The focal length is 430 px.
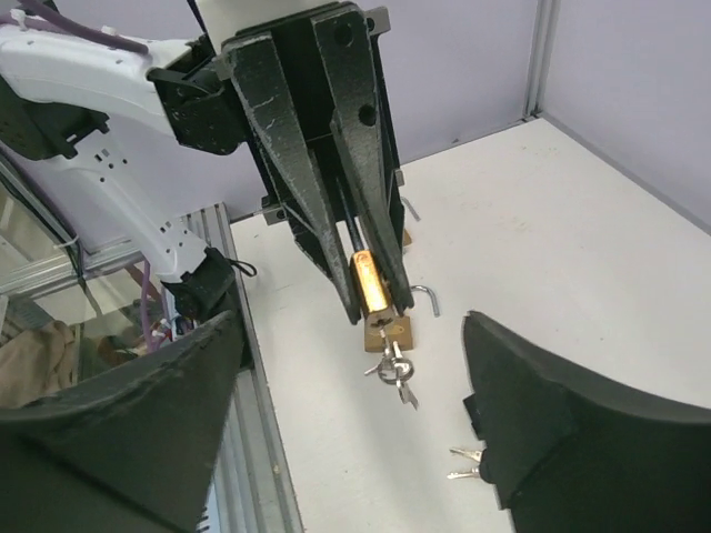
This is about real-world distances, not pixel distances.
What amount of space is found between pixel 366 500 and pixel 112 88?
47.9 cm

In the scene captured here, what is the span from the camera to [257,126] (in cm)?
17.8

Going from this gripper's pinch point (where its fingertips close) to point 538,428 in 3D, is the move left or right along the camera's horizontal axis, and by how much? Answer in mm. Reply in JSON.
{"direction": "right", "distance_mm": 38}

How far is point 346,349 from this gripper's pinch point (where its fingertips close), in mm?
480

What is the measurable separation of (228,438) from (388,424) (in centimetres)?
20.9

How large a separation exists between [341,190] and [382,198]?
0.04 m

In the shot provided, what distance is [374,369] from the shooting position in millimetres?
588

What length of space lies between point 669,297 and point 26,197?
1.02m

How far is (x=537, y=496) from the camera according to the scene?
0.09 m

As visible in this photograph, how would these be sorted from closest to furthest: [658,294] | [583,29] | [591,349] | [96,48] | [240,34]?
1. [240,34]
2. [96,48]
3. [591,349]
4. [658,294]
5. [583,29]

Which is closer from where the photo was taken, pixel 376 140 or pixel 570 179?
pixel 376 140

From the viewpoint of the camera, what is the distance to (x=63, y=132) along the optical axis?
1.392 feet

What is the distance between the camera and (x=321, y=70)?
18.8cm

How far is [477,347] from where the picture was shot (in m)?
0.13

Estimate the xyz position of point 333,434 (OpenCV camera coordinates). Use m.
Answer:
(-0.029, 0.207, 0.540)

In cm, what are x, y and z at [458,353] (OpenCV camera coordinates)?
(13.7, 11.4, 58.8)

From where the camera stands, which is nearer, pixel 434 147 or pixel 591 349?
pixel 591 349

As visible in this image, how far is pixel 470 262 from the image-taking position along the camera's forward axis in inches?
27.21

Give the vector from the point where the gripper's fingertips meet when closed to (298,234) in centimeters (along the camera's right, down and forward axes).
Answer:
(-2.9, -3.6, 7.5)

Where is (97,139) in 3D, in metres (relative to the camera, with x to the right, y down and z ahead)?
(-0.277, -0.139, 0.456)

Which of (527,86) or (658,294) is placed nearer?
(658,294)

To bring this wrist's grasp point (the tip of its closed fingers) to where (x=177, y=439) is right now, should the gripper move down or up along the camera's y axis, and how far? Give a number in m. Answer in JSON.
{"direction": "down", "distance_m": 0.019}

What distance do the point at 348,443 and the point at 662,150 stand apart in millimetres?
694

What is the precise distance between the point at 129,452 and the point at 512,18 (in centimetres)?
98.1

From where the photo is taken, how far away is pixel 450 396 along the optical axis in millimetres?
549

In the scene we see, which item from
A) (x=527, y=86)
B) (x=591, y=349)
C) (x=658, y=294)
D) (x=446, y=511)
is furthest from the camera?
(x=527, y=86)

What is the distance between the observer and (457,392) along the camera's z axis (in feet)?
1.81
